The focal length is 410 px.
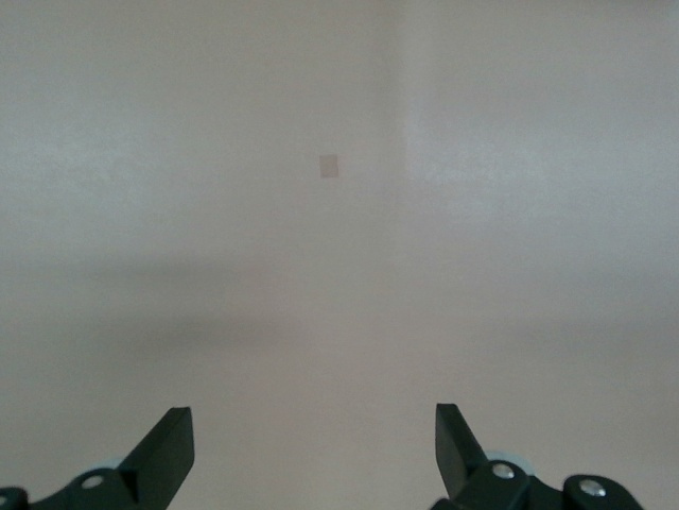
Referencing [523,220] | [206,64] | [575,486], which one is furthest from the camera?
[523,220]

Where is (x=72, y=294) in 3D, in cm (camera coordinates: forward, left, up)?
(55.6, 36.8, -4.8)

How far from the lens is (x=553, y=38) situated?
1.770 ft

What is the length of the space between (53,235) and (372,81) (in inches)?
18.58

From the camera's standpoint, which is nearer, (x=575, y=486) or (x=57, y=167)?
(x=575, y=486)

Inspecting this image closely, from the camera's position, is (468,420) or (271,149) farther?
(468,420)

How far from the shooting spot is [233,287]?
1.847ft

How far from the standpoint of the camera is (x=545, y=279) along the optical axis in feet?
1.894

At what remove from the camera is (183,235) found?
21.74 inches

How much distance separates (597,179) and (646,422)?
0.370 meters

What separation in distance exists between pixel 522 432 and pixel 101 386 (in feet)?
2.002

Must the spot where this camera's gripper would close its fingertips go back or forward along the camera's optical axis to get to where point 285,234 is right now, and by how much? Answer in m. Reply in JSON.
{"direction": "forward", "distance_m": 0.393}

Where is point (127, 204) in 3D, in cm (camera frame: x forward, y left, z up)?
(54.5, 28.6, 7.3)

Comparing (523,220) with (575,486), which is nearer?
(575,486)

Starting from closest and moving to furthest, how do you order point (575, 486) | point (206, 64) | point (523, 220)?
1. point (575, 486)
2. point (206, 64)
3. point (523, 220)

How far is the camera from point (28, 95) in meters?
0.524

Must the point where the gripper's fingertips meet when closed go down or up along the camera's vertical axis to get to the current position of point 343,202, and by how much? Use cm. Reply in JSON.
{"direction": "up", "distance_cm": 13.9}

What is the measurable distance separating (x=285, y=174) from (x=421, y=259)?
0.713ft

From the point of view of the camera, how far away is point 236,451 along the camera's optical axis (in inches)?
23.25

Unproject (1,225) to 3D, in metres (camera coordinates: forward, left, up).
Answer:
(0.541, 0.453, 0.045)

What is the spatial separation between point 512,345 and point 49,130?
0.693 metres

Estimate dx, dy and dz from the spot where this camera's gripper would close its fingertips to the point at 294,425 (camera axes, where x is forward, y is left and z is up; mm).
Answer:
(425, 59, -176)

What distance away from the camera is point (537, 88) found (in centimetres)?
54.6

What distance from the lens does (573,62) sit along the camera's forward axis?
0.544m

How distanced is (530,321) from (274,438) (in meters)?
0.404

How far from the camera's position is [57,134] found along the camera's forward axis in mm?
531

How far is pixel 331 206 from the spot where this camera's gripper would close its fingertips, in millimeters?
413
